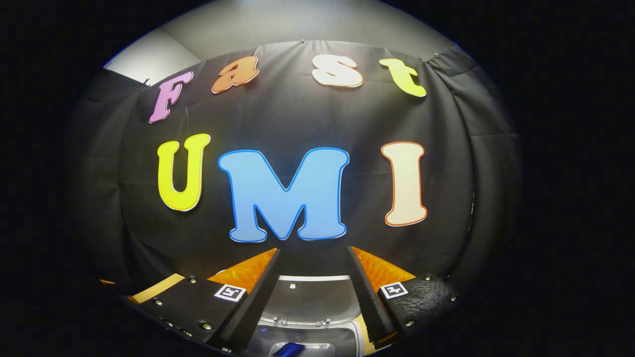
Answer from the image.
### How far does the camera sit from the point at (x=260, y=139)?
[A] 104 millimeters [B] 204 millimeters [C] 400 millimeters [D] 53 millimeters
[C]

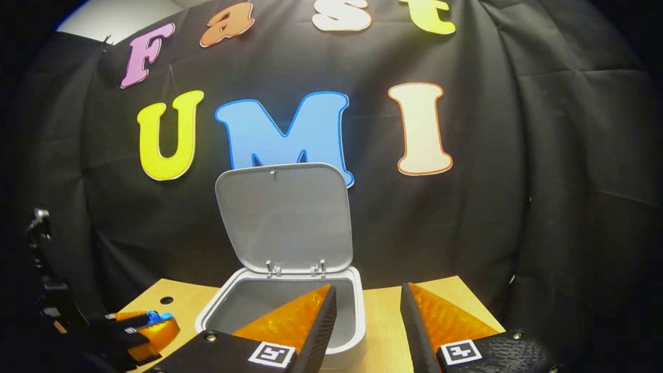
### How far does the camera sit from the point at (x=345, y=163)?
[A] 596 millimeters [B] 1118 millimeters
[A]

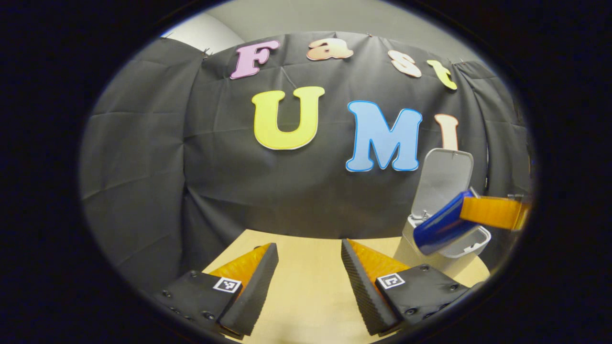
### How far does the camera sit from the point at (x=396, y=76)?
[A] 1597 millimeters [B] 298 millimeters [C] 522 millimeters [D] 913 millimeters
[C]

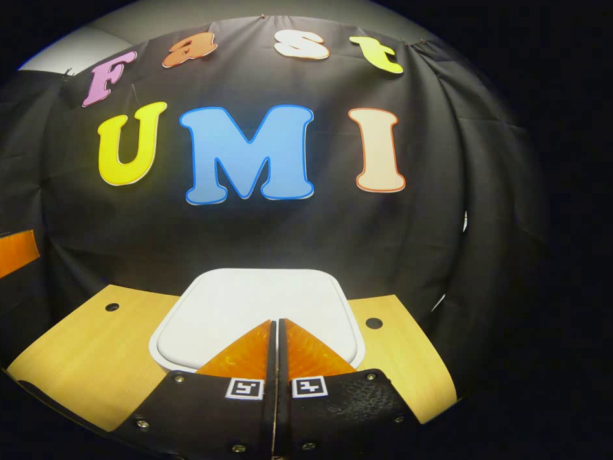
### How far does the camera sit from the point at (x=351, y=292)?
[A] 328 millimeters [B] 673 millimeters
[B]

